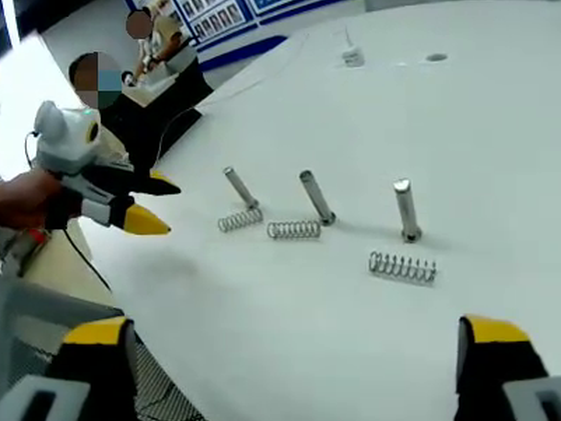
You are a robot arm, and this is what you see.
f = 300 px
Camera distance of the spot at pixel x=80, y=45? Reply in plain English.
From the lens, the spot at pixel x=80, y=45 is about 3.13 m away.
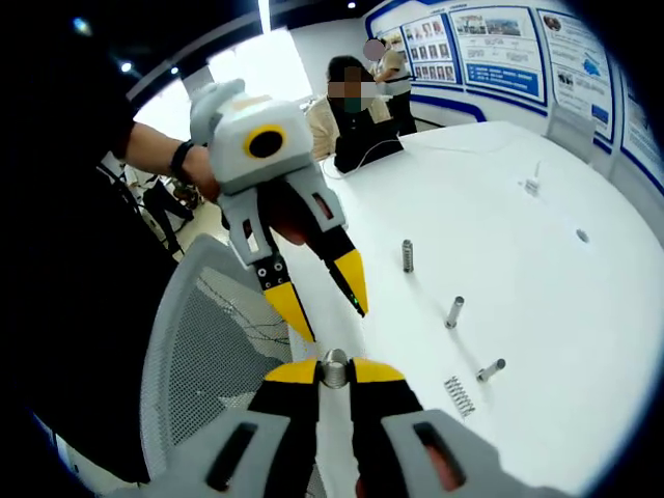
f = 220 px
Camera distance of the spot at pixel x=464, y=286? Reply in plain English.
From the lens, the spot at pixel x=464, y=286 is about 0.27 m away.
